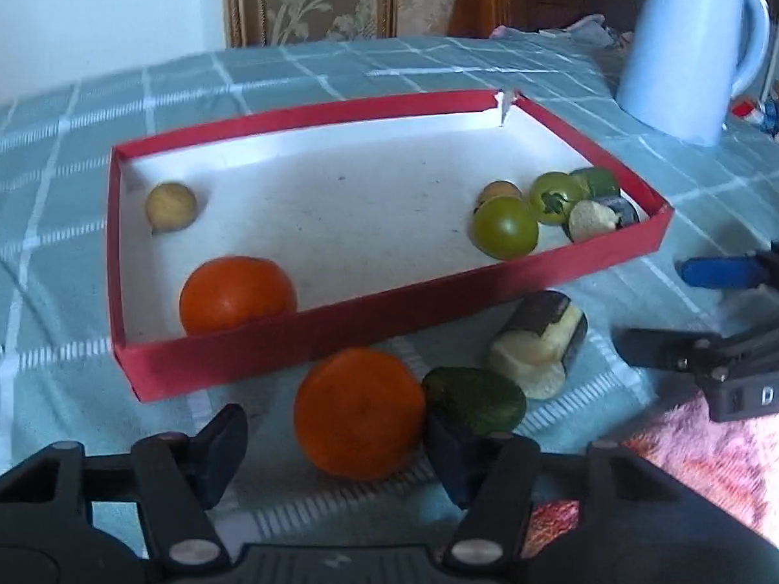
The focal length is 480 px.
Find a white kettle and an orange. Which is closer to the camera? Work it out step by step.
White kettle: at (681, 75), depth ~ 40.1 cm
Orange: at (358, 414), depth ~ 13.5 cm
Comparison: 13.5 < 40.1
Answer: orange
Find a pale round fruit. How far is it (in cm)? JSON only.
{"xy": [171, 207], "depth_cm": 24.9}
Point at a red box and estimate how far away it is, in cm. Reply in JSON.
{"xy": [175, 365], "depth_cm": 17.0}
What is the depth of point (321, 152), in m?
0.33
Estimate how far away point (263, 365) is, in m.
0.19
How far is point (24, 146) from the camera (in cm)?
37.9
